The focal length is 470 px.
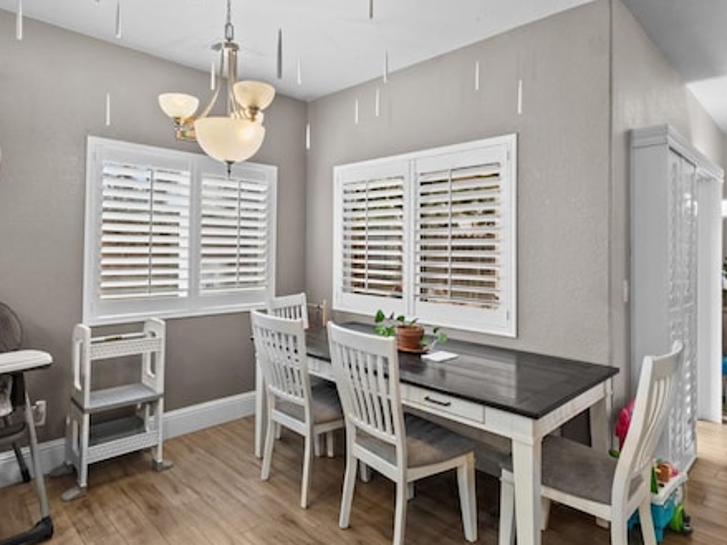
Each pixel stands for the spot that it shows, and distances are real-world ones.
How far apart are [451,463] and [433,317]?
1221 mm

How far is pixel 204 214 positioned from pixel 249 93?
153 cm

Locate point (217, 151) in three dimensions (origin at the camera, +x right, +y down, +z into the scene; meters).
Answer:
(-0.68, -0.56, 2.06)

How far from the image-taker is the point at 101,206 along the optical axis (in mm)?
2769

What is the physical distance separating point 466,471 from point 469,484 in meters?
0.08

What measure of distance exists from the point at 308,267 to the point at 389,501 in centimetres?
206

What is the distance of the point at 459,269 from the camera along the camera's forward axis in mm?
3155

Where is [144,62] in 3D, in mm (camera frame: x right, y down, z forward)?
(-1486, -1429, 2934)

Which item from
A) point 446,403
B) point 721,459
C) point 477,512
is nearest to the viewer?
point 446,403

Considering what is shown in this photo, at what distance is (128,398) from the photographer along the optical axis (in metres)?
2.62

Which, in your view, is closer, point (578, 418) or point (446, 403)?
point (446, 403)

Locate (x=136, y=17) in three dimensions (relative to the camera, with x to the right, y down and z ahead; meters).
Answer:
(-1.31, -1.47, 2.47)

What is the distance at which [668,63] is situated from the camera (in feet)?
11.3

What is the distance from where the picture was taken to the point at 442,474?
298 cm

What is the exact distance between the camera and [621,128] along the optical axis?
2.66 meters

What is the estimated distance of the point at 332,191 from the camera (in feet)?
12.8

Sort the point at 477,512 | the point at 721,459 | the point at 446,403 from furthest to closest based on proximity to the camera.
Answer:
1. the point at 721,459
2. the point at 477,512
3. the point at 446,403

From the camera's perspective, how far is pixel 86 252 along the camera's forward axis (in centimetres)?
273

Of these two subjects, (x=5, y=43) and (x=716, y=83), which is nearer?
(x=5, y=43)

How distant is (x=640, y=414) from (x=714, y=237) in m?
2.95

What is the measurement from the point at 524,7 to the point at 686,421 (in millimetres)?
2587

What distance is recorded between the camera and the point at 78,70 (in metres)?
2.63

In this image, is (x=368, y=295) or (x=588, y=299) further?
(x=368, y=295)
